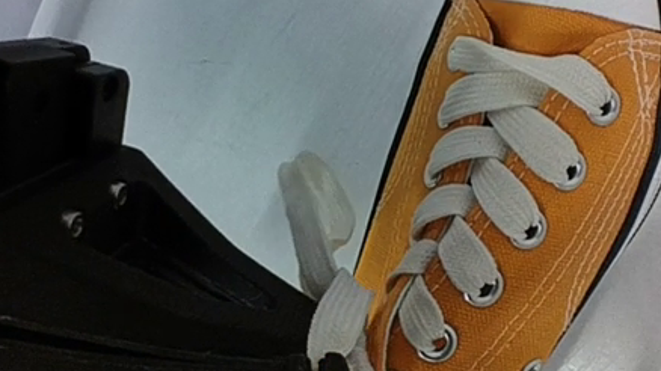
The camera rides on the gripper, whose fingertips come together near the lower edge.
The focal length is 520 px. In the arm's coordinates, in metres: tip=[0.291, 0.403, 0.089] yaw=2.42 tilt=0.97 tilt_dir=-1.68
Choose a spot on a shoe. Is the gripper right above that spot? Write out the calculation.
Shoe: pixel (542, 131)
Spot straight below the gripper: (403, 347)
Error right in the picture: about 0.035 m
Error up in the picture: about 0.049 m
Picture right, in the arm's axes = (cos(yaw), sin(yaw)) = (cos(2.42), sin(2.42)) = (-0.751, 0.661)
Picture up, in the arm's axes = (-sin(yaw), cos(yaw)) = (-0.661, -0.751)
Move = error right * picture right + error up * picture up = 0.035 * (-0.751, 0.661) + 0.049 * (-0.661, -0.751) = (-0.059, -0.014) m
New position = tip + move = (0.291, 0.403) + (-0.059, -0.014) = (0.232, 0.389) m
Length of the move = sqrt((-0.059)^2 + (-0.014)^2) = 0.061 m
Lined up (within 0.02 m)? 0.061 >= 0.02, so no
